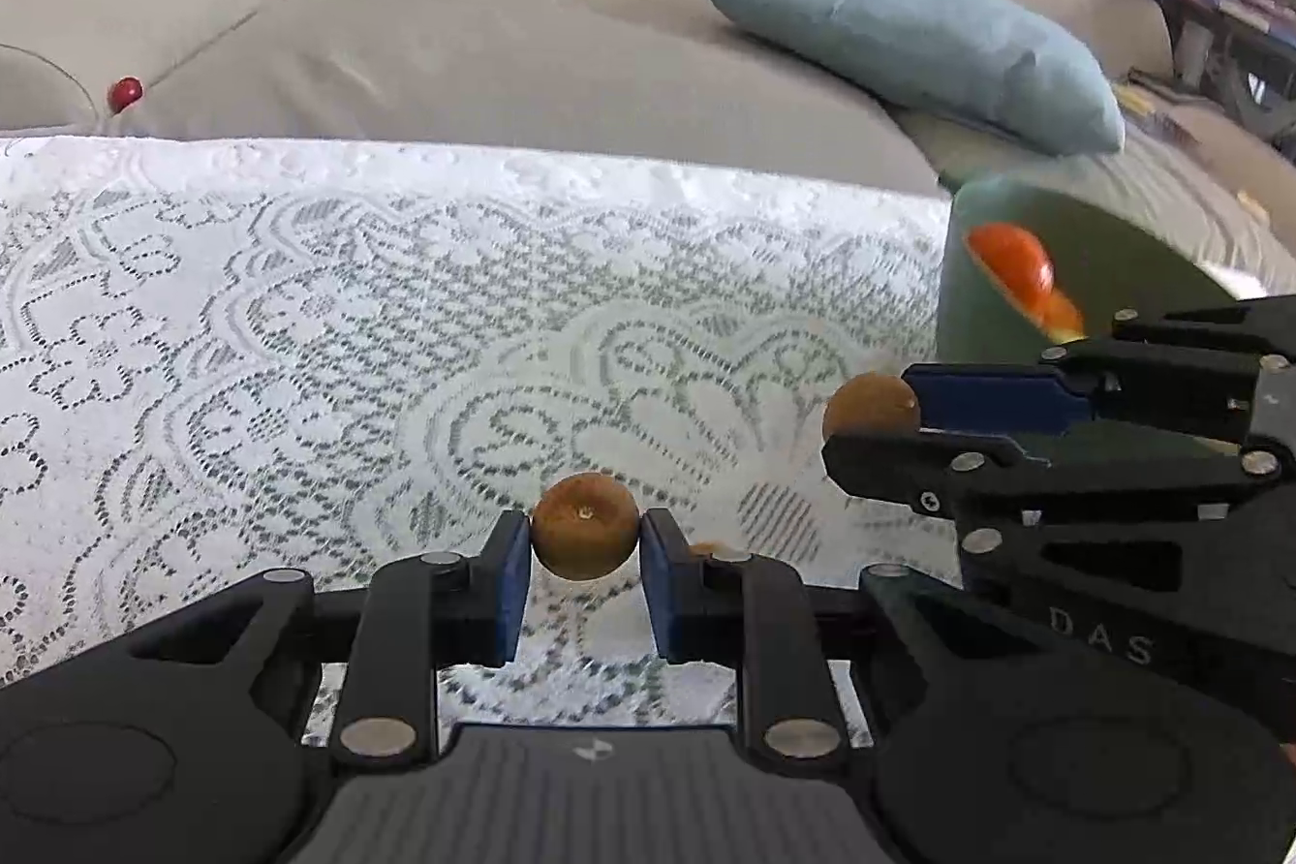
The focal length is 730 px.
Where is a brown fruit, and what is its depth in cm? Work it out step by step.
Pixel: (586, 519)
Opposite edges: (585, 473), (585, 580)
Size in the image = 580 - 473 = 107 px
Actual size ≈ 2.3 cm
Distance = focal length × actual size / size in the image = 730 × 2.3 / 107 = 15.7 cm
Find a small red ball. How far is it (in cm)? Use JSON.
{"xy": [129, 90], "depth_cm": 52.2}
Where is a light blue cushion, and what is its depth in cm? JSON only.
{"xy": [930, 43], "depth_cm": 60.4}
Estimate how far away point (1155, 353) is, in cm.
13.7
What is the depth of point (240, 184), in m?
0.375
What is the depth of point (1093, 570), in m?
0.093
